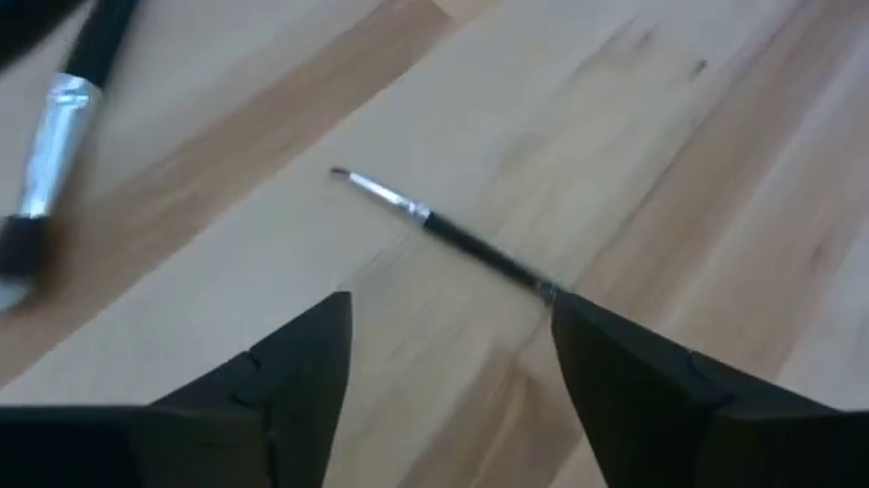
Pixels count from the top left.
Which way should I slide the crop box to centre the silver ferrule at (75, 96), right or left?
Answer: Left
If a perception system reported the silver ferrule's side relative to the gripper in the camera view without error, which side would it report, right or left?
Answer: Left
